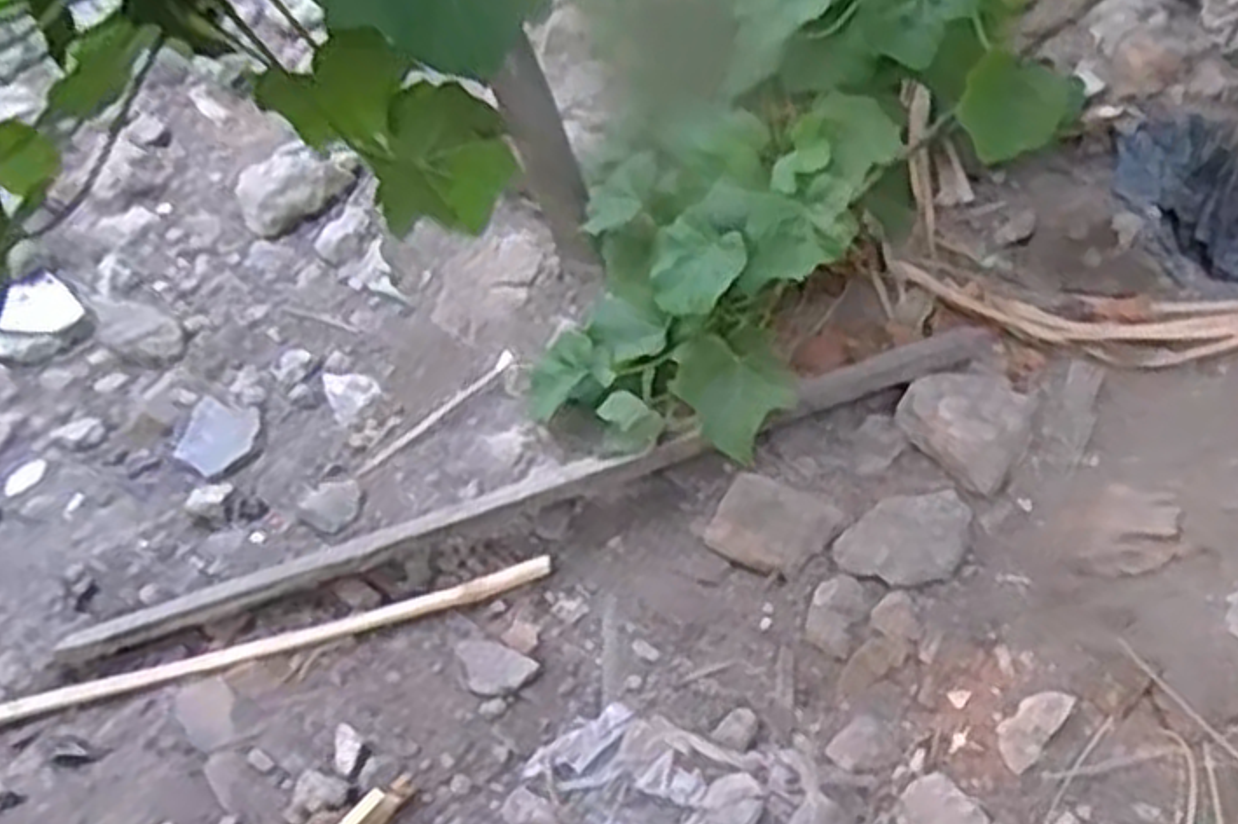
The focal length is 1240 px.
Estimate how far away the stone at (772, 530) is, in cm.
115.6
